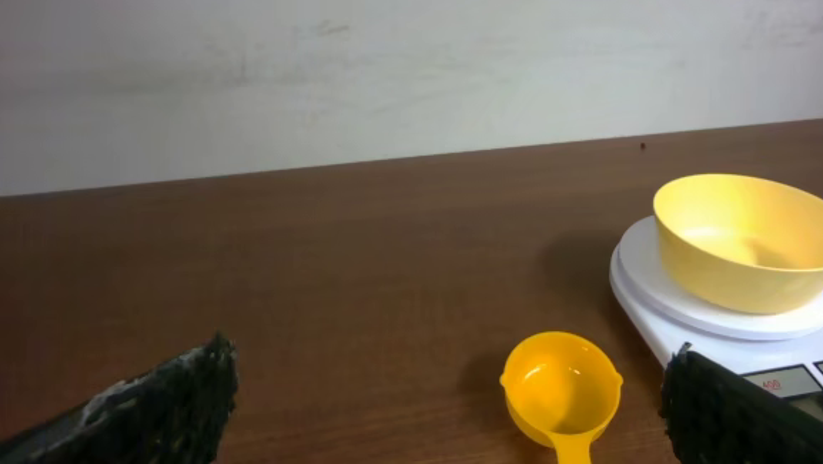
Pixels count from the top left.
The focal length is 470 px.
After a vertical flip (top swapped with bottom), which half of the image would the part of the scale seen at (x=822, y=351) be in, left or right? right
Which side, right or left, should the arm veer to deliberately nudge the bowl seen at (x=759, y=241)? right
